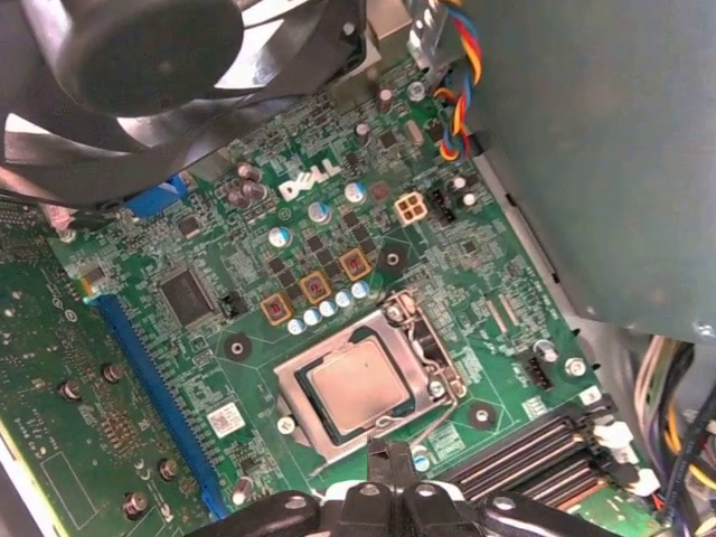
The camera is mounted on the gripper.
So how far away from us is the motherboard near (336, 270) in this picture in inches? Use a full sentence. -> The camera is separated from the motherboard near (336, 270) by 7.3 in.
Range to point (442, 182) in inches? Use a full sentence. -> In this image, the depth of point (442, 182) is roughly 7.3 in.
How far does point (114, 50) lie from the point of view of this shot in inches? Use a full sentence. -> The z-distance from the camera to point (114, 50) is 3.1 in.
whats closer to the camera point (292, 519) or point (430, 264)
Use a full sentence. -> Of point (292, 519) and point (430, 264), nearest the camera position is point (292, 519).
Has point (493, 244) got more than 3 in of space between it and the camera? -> Yes.
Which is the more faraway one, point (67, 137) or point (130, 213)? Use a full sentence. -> In this photo, of point (67, 137) and point (130, 213), the more distant one is point (130, 213).
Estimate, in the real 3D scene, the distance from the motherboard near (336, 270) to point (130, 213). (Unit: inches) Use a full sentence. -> A straight line from the motherboard near (336, 270) to point (130, 213) would be 3.6 in long.
